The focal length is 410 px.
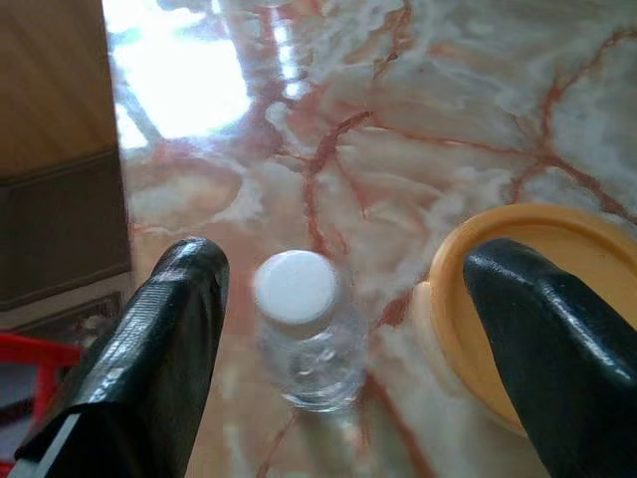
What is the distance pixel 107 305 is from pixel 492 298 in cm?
117.3

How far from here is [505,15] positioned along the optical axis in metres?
0.422

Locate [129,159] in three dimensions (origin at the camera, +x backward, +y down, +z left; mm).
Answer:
(-347, -67, 166)

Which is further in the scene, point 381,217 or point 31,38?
point 31,38

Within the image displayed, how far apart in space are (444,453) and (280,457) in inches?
3.54

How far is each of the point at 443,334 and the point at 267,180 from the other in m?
0.188

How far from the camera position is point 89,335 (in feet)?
3.393

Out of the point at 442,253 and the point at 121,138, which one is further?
the point at 121,138

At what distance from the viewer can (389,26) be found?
423 millimetres

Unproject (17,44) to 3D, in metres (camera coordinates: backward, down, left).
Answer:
(-0.986, -0.473, 0.748)

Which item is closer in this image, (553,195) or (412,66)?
(553,195)

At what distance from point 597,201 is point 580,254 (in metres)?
0.102

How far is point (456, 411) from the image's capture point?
23.0 cm

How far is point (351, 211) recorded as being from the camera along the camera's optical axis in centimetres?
30.4

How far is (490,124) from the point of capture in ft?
1.124

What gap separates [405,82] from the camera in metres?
0.377

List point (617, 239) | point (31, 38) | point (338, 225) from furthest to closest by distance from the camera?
point (31, 38)
point (338, 225)
point (617, 239)

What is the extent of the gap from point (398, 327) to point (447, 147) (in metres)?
0.159

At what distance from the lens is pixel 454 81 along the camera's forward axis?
37.4cm

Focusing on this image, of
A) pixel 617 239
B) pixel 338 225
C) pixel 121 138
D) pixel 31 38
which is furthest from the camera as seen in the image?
pixel 31 38

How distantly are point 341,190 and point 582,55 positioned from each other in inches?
10.87

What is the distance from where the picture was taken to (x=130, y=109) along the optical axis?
0.382 metres

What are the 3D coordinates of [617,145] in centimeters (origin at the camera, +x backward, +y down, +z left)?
(-32.3, -7.4, -23.5)
